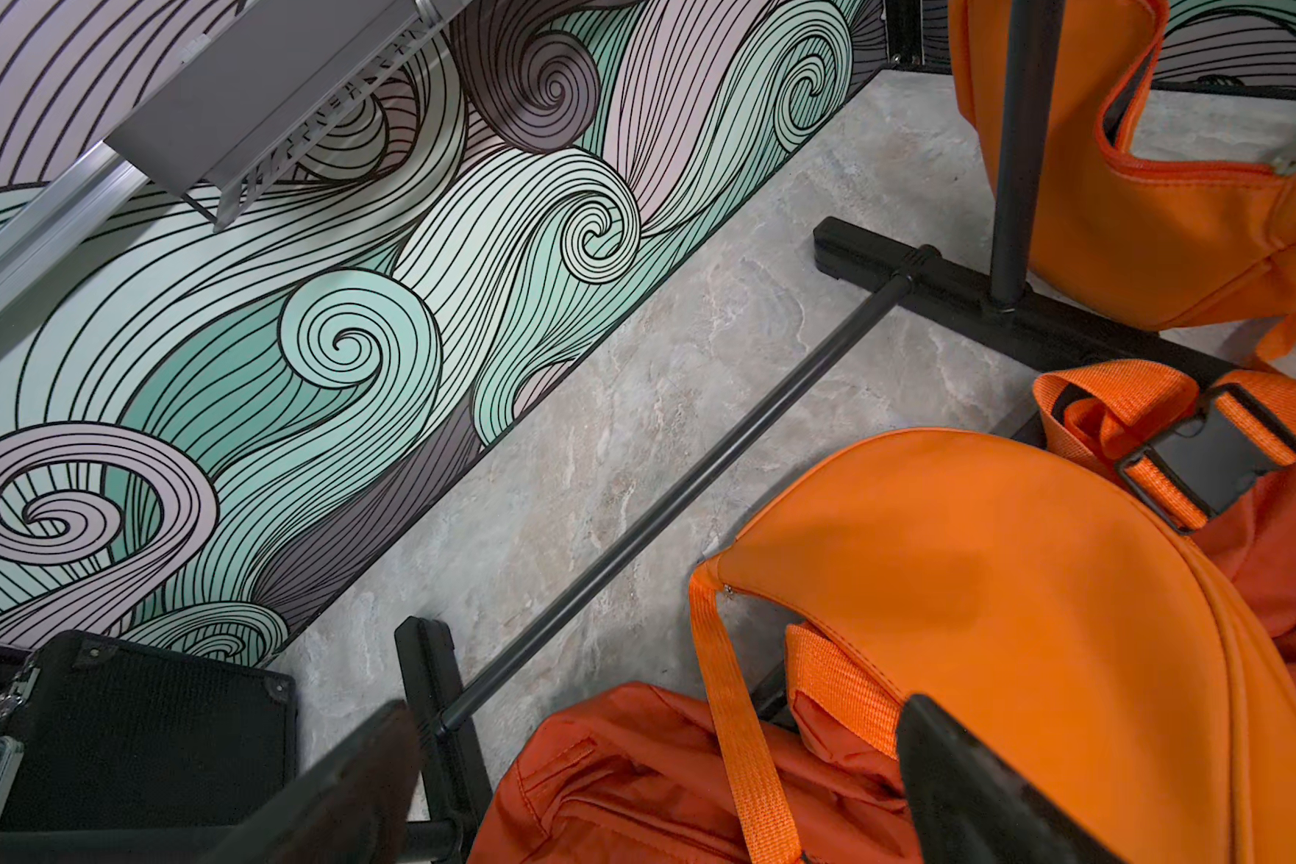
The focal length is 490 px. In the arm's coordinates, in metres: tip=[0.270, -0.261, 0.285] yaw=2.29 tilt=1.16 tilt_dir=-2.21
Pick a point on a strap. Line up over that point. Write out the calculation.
Strap: pixel (763, 813)
Spot straight below the gripper: (840, 783)
Error right in the image ≈ -0.037 m
Error up in the image ≈ -0.012 m
Image right, in the arm's axes = (cos(yaw), sin(yaw)) = (cos(2.29), sin(2.29)) = (-0.659, 0.752)
Image up, in the arm's axes = (-sin(yaw), cos(yaw)) = (-0.752, -0.659)
Move = error right × image right + error up × image up = -0.037 × (-0.659, 0.752) + (-0.012) × (-0.752, -0.659) = (0.033, -0.020) m
Goal = tip + move = (0.270, -0.261) + (0.033, -0.020) = (0.303, -0.281) m
Length of the move = √(0.033² + (-0.020)²) = 0.039 m
Lined up before the move (within 0.02 m)? 0.039 ≥ 0.02, so no
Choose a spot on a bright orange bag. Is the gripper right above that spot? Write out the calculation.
Bright orange bag: pixel (1171, 243)
Spot straight below the gripper: (840, 783)
Error right in the image ≈ 0.215 m
Error up in the image ≈ 0.199 m
Image right, in the arm's axes = (cos(yaw), sin(yaw)) = (cos(2.29), sin(2.29)) = (-0.659, 0.752)
Image up, in the arm's axes = (-sin(yaw), cos(yaw)) = (-0.752, -0.659)
Move = error right × image right + error up × image up = 0.215 × (-0.659, 0.752) + 0.199 × (-0.752, -0.659) = (-0.291, 0.031) m
Goal = tip + move = (0.270, -0.261) + (-0.291, 0.031) = (-0.021, -0.230) m
Length of the move = √((-0.291)² + 0.031²) = 0.293 m
Lined up (within 0.02 m)? 0.293 ≥ 0.02, so no
